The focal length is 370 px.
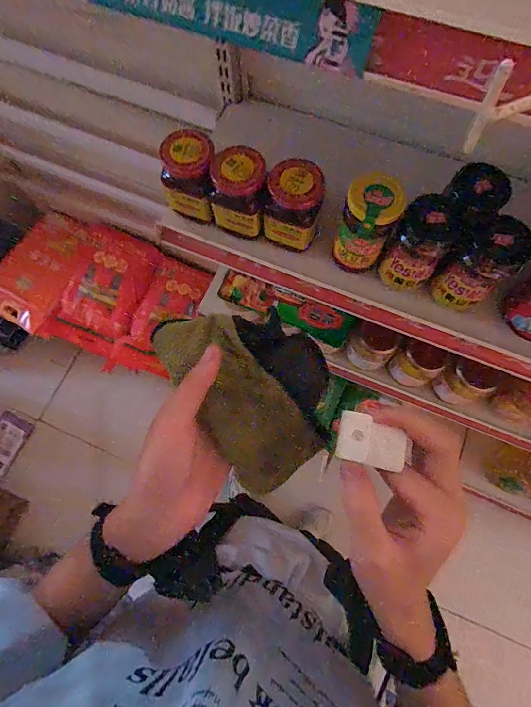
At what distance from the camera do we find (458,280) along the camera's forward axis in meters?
0.449

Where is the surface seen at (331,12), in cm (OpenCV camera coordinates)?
(3.8, -19.8, 21.3)

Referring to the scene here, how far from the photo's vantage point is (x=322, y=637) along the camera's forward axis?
0.346 meters

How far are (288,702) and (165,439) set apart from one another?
0.230 m

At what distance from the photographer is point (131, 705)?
241mm

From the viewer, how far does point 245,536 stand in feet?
1.563

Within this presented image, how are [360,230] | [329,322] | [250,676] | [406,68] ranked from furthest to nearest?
1. [329,322]
2. [360,230]
3. [250,676]
4. [406,68]

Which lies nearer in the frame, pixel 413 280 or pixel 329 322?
pixel 413 280

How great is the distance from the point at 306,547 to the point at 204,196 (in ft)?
1.591

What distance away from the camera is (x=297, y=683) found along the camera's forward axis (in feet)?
0.981

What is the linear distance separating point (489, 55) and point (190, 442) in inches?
11.43

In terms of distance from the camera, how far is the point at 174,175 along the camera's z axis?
482 mm

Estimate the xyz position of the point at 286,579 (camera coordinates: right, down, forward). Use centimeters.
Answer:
(2.5, 27.0, 43.7)

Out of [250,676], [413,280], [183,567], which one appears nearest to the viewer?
[250,676]

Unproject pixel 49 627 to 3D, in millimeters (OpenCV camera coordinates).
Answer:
(-173, 219, 293)

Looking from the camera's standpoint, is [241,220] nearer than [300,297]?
Yes

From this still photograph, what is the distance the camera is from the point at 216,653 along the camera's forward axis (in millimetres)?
261

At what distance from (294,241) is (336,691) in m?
0.480

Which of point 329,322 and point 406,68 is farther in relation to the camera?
point 329,322

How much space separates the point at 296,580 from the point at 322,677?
0.122m

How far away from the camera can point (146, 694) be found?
253mm

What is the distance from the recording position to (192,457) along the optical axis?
0.246 m

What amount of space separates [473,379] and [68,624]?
0.712 m
